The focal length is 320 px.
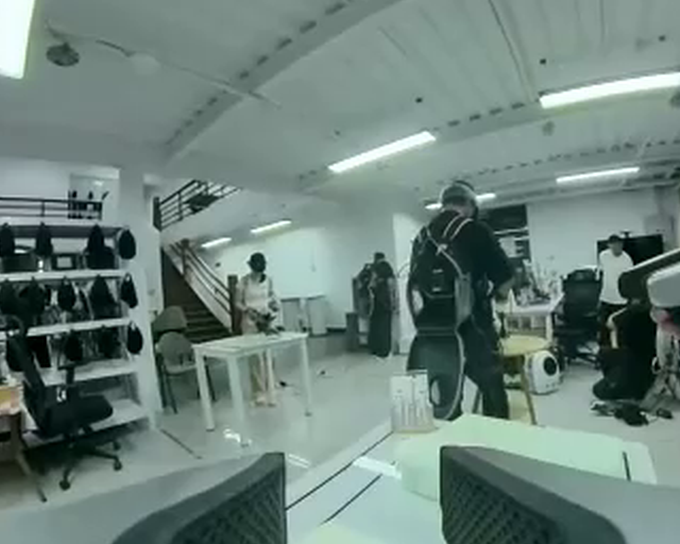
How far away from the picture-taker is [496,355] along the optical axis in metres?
1.52

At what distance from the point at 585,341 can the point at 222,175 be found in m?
5.07

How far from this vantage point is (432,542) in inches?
13.41

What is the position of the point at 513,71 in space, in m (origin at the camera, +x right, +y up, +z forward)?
(1.455, 1.750, 2.315)

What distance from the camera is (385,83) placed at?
8.547 feet

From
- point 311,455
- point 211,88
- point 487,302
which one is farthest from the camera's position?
point 211,88

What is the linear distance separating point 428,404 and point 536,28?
262.1 cm

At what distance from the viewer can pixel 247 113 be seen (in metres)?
2.93

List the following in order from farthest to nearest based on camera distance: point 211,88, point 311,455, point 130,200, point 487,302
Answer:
point 130,200, point 211,88, point 311,455, point 487,302

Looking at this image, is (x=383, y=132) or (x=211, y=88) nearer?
(x=211, y=88)

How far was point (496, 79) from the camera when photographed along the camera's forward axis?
2.45m

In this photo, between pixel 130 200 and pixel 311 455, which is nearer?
pixel 311 455

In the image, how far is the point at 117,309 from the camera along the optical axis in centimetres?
248.8

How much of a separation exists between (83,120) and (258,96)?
1.76 m

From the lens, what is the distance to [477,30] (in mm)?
1892

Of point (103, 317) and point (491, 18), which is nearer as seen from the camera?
point (491, 18)

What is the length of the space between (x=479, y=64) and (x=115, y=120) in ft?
10.73

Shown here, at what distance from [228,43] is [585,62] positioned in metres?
2.81

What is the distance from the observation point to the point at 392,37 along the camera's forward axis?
201.5cm

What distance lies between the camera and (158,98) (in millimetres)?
2436

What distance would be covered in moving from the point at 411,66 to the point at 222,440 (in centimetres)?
335.2

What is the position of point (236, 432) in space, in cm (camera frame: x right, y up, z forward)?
(-85.7, -130.6, 238.6)

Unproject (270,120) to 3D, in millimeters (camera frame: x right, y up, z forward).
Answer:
(-701, 1542, 3086)
